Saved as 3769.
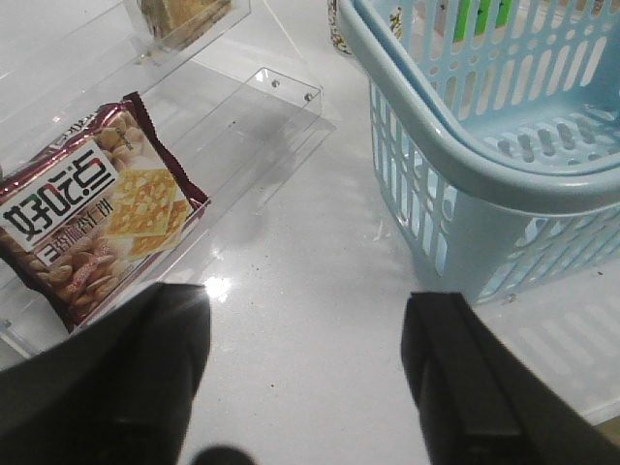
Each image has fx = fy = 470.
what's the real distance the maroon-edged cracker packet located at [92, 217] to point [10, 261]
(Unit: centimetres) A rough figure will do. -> About 6 cm
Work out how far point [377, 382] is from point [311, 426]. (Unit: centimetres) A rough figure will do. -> About 6 cm
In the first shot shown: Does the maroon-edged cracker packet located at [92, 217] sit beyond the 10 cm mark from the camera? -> Yep
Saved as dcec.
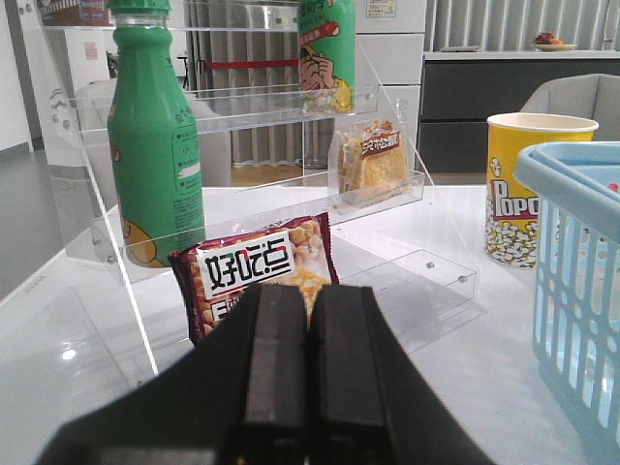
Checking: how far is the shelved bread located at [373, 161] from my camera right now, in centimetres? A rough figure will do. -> About 50 cm
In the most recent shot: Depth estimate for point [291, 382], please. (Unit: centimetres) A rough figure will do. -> About 8 cm
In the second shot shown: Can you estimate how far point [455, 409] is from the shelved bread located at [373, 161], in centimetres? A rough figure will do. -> About 25 cm
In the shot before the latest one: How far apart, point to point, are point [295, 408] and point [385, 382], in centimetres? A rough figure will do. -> About 7 cm
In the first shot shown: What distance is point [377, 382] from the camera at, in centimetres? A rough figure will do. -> About 34 cm
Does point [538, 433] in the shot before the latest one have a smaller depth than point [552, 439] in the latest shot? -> Yep
